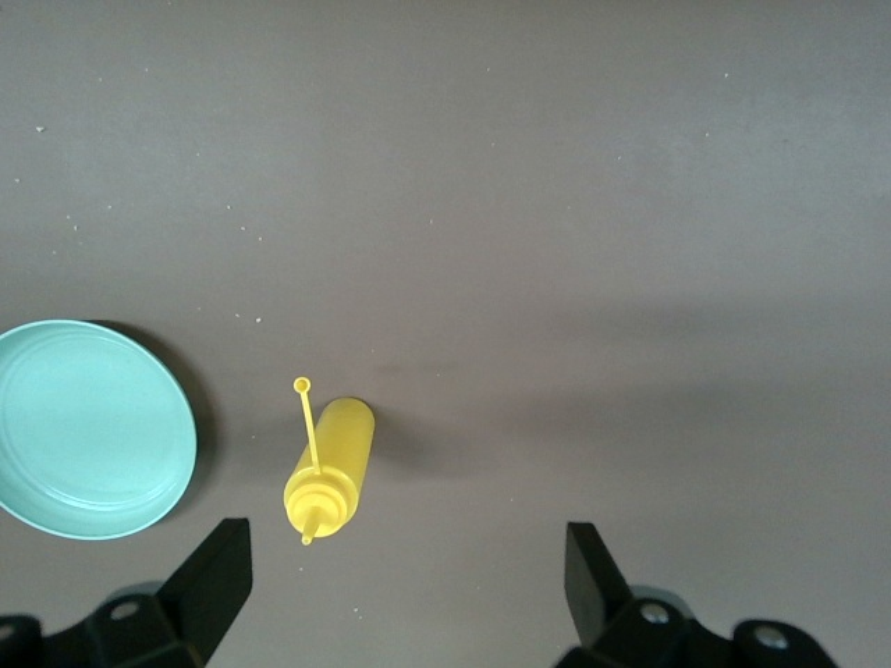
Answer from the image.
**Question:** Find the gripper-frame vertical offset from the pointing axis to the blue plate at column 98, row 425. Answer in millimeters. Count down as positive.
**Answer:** 54

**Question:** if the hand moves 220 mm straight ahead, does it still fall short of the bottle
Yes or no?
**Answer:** no

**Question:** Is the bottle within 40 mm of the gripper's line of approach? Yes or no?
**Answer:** no

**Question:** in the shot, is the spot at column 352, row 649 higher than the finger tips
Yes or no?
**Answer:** no

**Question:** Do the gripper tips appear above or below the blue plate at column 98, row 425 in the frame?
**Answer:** below

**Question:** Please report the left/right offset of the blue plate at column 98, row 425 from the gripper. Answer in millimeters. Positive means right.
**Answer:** -296

